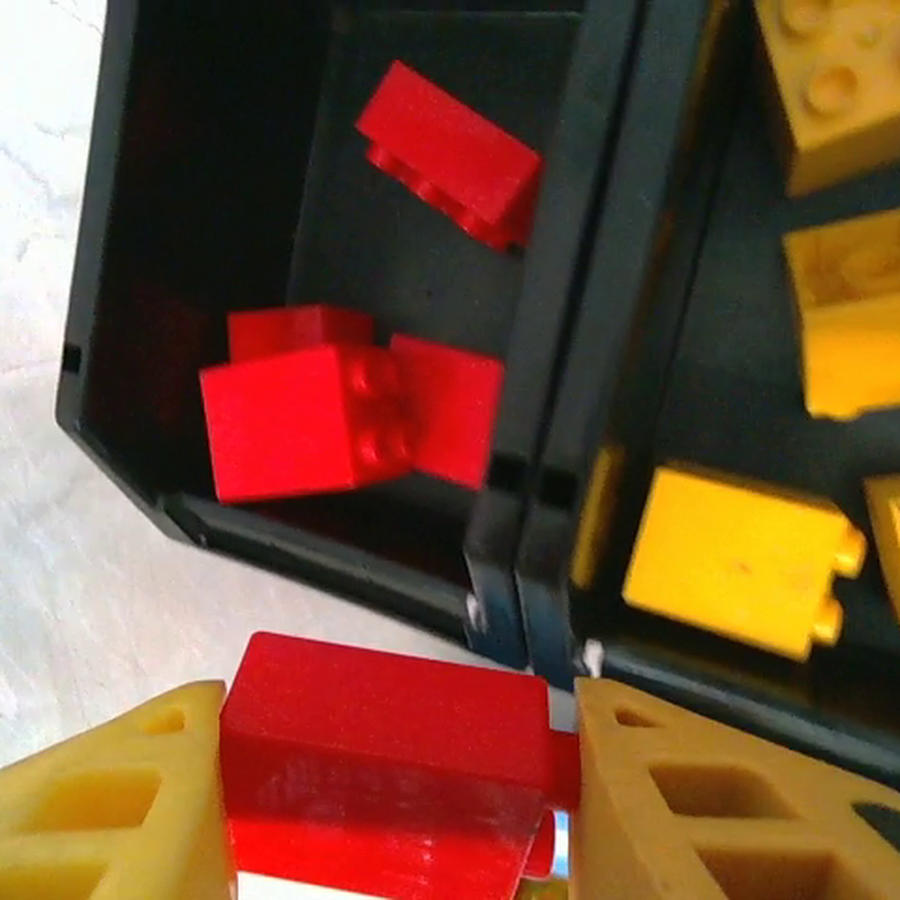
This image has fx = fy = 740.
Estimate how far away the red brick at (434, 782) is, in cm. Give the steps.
True span: about 3.8 cm
Edges: (222, 749), (568, 804)
Apparent span = sqrt((568 - 222)^2 + (804 - 749)^2) = 350 px
Distance from the camera = focal length * true span / apparent span = 740 * 3.8 / 350 = 8.0 cm
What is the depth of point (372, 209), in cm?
22.5
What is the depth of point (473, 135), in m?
0.18
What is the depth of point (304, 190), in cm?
23.2
